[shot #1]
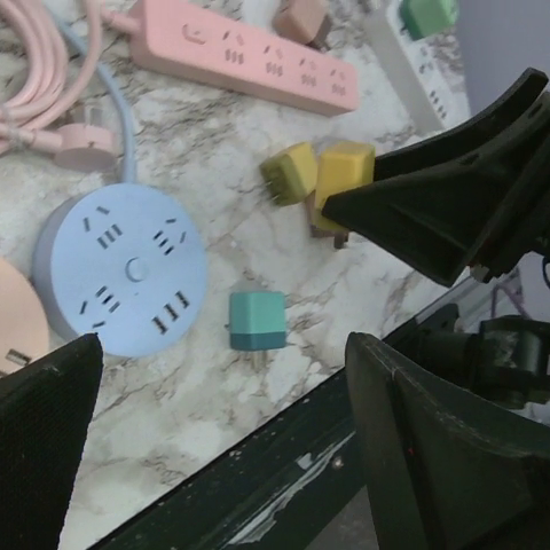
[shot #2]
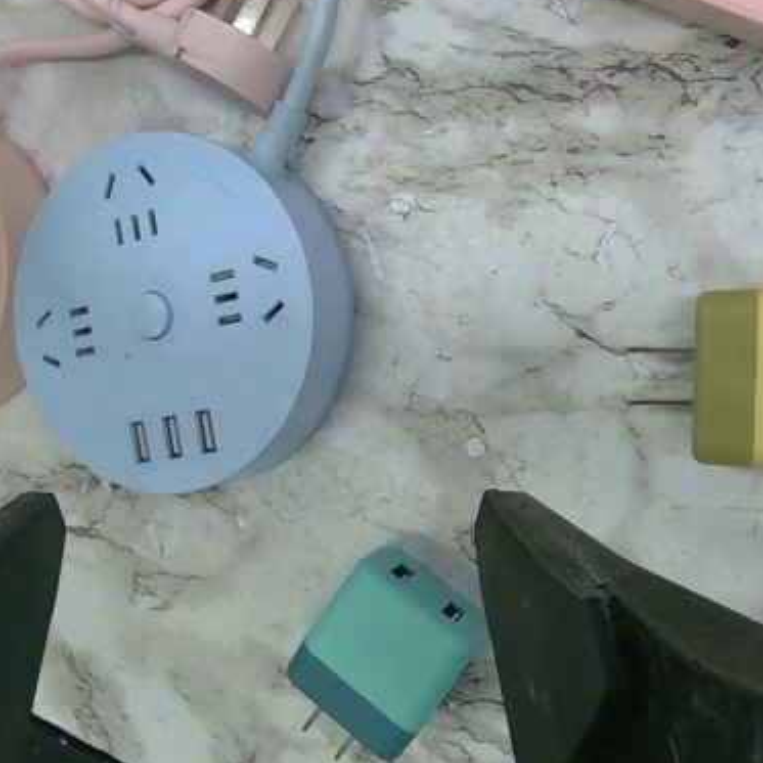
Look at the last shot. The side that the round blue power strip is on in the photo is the left.
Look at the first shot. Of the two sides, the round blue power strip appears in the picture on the left.
